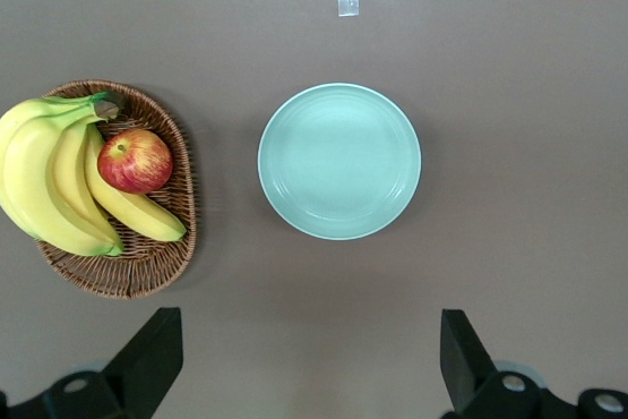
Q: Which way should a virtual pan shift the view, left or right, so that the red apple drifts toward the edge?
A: right
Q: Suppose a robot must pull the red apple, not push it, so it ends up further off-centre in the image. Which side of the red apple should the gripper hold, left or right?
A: left
